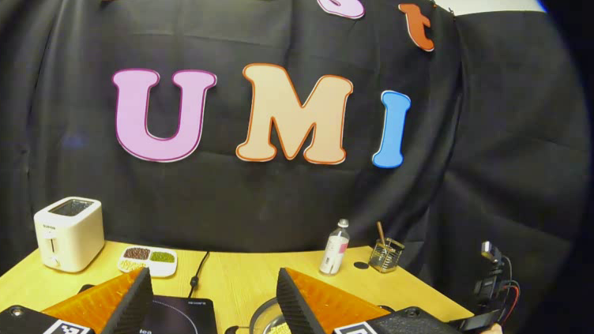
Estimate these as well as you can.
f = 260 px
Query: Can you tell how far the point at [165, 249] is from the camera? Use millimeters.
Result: roughly 647 mm
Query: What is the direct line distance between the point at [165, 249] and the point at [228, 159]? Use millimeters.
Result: roughly 367 mm
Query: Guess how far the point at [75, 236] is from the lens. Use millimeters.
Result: roughly 389 mm
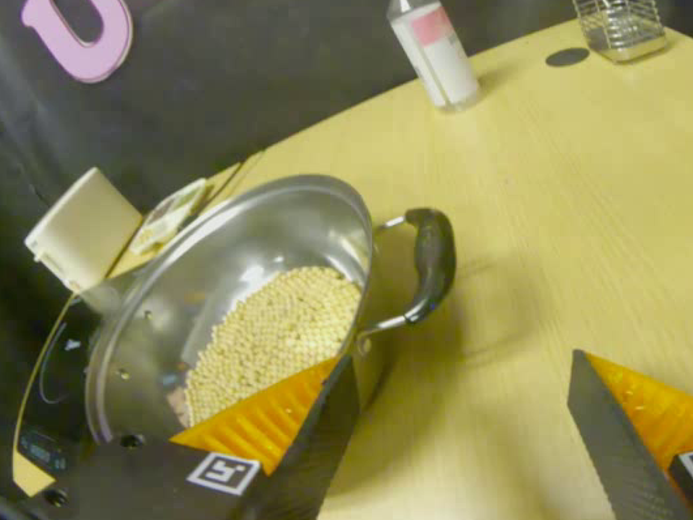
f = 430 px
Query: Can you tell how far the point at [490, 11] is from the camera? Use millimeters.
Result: roughly 439 mm
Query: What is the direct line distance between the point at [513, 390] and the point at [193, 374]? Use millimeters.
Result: roughly 245 mm
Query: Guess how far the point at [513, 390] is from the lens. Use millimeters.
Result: roughly 177 mm
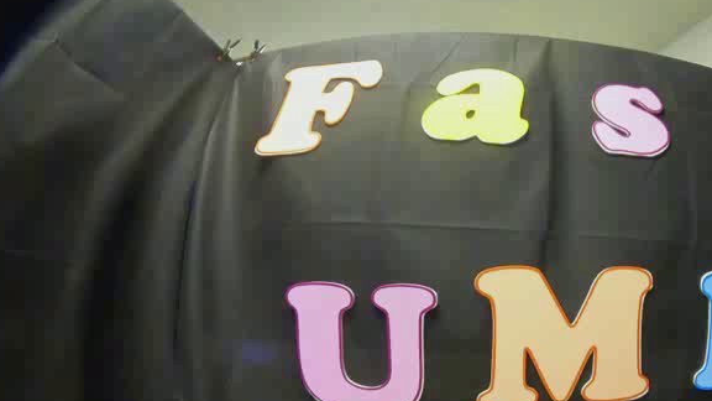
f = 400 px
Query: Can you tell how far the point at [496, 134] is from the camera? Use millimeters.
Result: roughly 799 mm
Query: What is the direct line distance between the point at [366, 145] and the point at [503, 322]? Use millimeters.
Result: roughly 513 mm
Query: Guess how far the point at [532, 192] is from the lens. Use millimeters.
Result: roughly 715 mm
